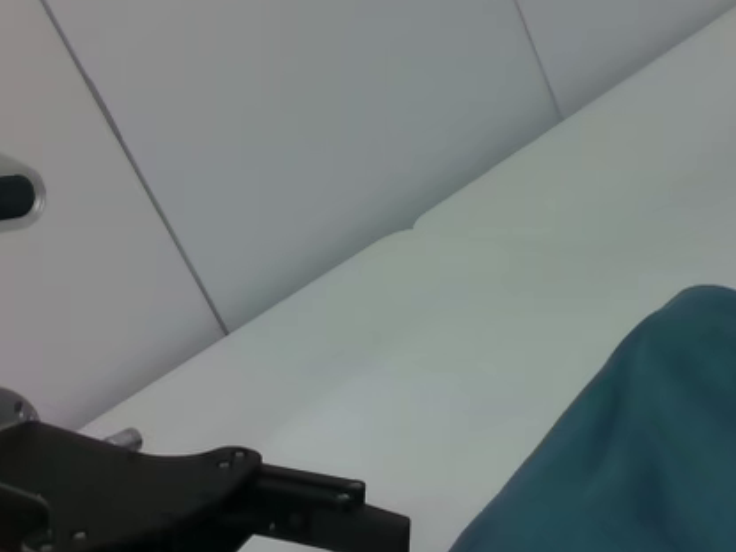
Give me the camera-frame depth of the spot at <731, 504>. 40.9 centimetres from the camera.
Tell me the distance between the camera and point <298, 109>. Close to 91.8 centimetres.
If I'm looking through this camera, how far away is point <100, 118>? Around 84.8 centimetres.
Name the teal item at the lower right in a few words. a piece of fabric
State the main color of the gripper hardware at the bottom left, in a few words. black
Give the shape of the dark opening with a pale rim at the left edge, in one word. rounded
